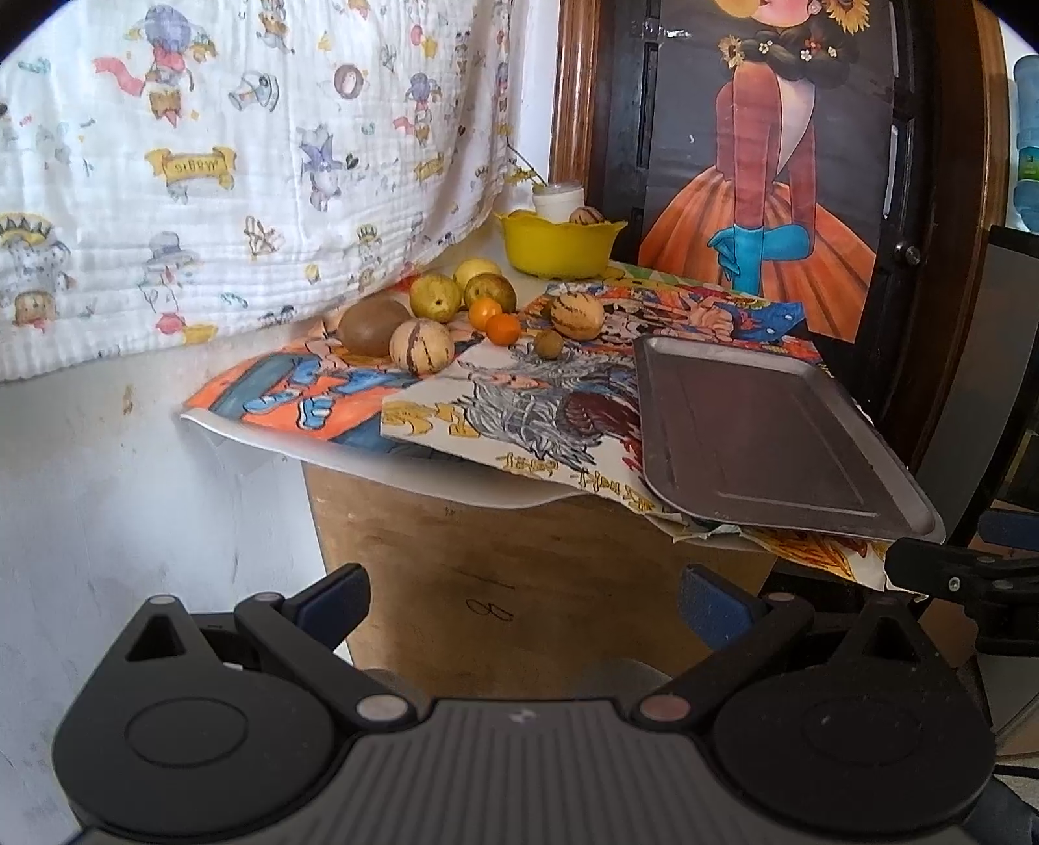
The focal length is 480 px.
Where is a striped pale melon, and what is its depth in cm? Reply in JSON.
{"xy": [422, 347], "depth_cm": 34.8}
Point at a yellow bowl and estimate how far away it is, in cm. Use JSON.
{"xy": [558, 244], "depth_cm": 67.8}
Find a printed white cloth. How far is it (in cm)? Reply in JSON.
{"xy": [227, 162], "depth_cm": 23.3}
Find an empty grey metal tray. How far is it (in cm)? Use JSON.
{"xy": [767, 442], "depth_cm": 31.3}
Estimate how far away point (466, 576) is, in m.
0.449
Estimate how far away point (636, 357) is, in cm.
41.0
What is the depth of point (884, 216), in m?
0.813
